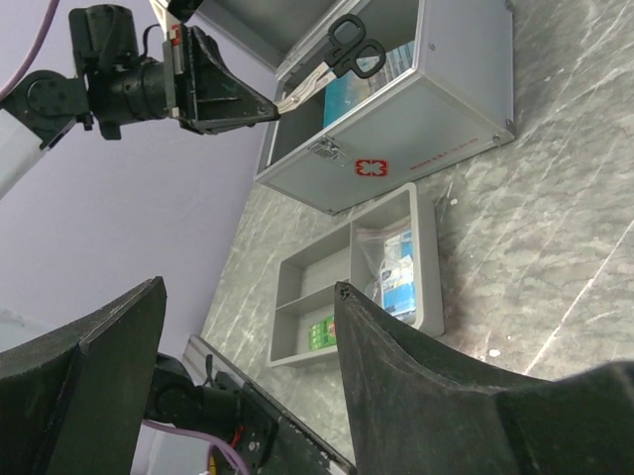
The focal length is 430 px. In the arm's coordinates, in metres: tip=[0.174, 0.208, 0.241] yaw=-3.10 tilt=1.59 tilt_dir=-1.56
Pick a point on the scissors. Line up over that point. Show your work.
Scissors: pixel (344, 53)
Spot straight below the gripper: (613, 415)
Gap right in the image ≈ -0.006 m
Gap up in the image ≈ 0.303 m
Image right, in the arm's axes = (cos(yaw), sin(yaw)) = (cos(-3.10), sin(-3.10)) = (-0.999, -0.042)
Image up, in the arm's axes = (-sin(yaw), cos(yaw)) = (0.042, -0.999)
Move = gap right × image right + gap up × image up = -0.006 × (-0.999, -0.042) + 0.303 × (0.042, -0.999) = (0.019, -0.302) m
Goal = tip + move = (0.174, 0.208) + (0.019, -0.302) = (0.193, -0.094) m
Length of the move = √(0.019² + (-0.302)²) = 0.303 m
Lined up already (within 0.02 m)? 0.303 ≥ 0.02, so no
